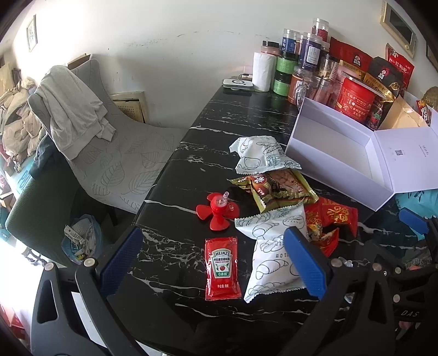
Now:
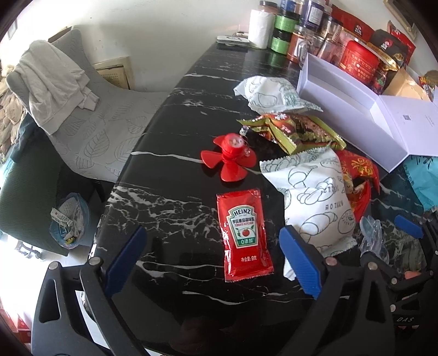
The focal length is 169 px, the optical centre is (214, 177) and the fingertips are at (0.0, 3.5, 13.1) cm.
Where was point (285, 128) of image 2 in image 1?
[261, 191]
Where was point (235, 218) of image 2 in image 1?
[215, 257]
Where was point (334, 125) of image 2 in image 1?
[318, 175]
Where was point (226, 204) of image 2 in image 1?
[211, 247]
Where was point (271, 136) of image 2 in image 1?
[252, 194]
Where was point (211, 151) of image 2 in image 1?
[205, 205]
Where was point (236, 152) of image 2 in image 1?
[221, 209]
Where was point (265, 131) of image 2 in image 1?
[249, 189]
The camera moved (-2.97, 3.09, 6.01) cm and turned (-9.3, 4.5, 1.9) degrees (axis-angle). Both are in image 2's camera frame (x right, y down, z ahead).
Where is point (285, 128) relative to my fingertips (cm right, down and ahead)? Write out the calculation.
Same point in image 1: (261, 191)
Lens distortion: too large to triangulate
Depth: about 14.3 cm
Right of the camera: about 6.6 cm
Down from the camera: about -4.5 cm
From the fingertips = (right, down, depth) - fingertips = (6.6, -4.5, 14.3) - (0.0, 3.5, 13.1) = (6.6, -8.0, 1.2) cm
If I closed now, would that point be between the fingertips? no
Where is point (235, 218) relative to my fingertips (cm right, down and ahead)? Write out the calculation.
Same point in image 1: (215, 257)
Lens distortion: small
Without the rotation = (215, 257) rotated by (9.3, -4.5, -1.9) degrees = (204, 226)
Parallax in x = 204 - 235 = -31 px
Pixels from centre = 204 - 214 = -10 px
Depth = (focal length * move right - pixels from centre * move ahead) / parallax = (169 * (-2.97) - (-10) * 6.01) / (-31) = (-501.93 - (-60.1)) / (-31) = -441.83 / (-31) = 14.3 cm
Right of the camera = (x - centre x) * depth / focal length = (235 - 214) * 14.3 / 169 = 1.8 cm
Down from the camera = (y - centre y) * depth / focal length = (218 - 177) * 14.3 / 169 = 3.5 cm
From the fingertips = (right, down, depth) - fingertips = (1.8, 3.5, 14.3) - (0.0, 3.5, 13.1) = (1.8, 0.0, 1.2) cm
If I closed now, would that point be between the fingertips? maybe
